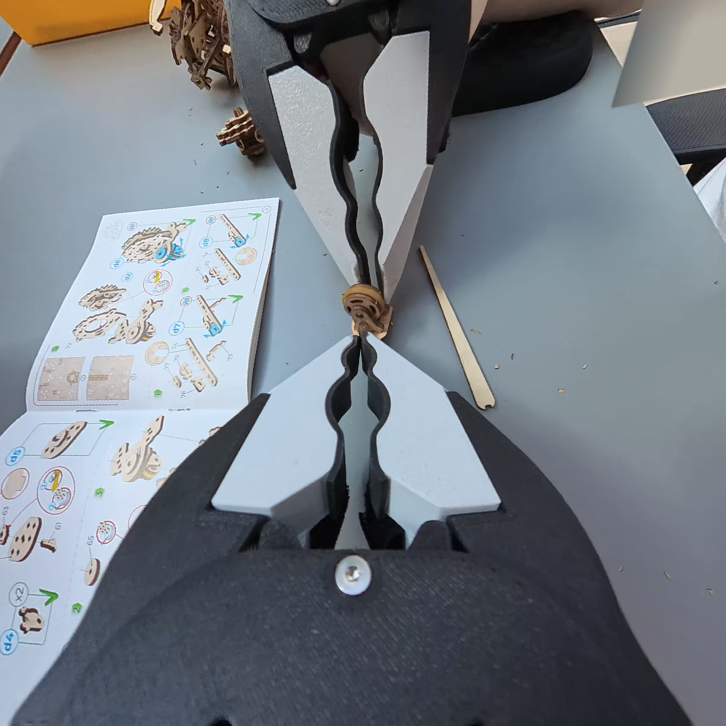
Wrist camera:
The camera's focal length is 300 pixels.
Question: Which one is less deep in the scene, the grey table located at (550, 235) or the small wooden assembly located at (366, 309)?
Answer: Going with the small wooden assembly.

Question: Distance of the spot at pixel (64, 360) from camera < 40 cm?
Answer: Yes.

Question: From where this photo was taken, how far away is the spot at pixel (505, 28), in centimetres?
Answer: It's roughly 22.3 cm from the lens.

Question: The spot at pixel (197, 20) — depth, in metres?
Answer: Around 0.241 m.

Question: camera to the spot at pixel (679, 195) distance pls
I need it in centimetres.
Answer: Estimated at 18.0 cm.

